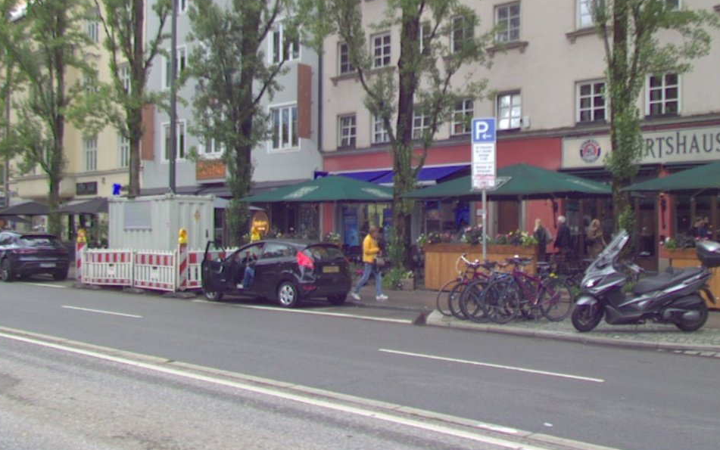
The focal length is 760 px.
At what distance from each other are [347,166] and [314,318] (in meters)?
16.6

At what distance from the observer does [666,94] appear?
26.2m

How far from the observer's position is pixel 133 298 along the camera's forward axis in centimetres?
1989

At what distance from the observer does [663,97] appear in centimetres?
2181

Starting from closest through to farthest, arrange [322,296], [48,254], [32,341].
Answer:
[32,341] → [322,296] → [48,254]

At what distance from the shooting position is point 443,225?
3691cm

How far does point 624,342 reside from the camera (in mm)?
10754

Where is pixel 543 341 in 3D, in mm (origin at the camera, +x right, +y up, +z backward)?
(2799, -1715, -11386)

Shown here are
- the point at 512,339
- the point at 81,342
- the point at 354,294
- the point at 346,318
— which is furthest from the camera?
the point at 354,294

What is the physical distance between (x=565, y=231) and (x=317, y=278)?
10.1 meters

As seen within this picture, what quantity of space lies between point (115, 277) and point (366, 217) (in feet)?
45.4

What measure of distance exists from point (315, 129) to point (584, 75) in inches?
487

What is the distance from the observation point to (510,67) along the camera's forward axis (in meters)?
25.4

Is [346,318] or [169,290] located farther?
[169,290]

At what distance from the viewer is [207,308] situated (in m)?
16.9

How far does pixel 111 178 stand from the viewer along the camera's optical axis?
142 feet

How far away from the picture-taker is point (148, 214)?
20122 millimetres

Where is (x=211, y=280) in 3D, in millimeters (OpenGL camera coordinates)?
(-3184, -1168, -16417)

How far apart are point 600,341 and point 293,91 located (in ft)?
79.0

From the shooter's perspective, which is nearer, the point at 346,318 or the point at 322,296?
the point at 346,318

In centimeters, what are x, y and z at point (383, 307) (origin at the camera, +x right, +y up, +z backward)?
(54, -176, -1671)

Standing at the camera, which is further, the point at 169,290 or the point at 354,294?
the point at 169,290

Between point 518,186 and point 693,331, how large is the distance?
707cm
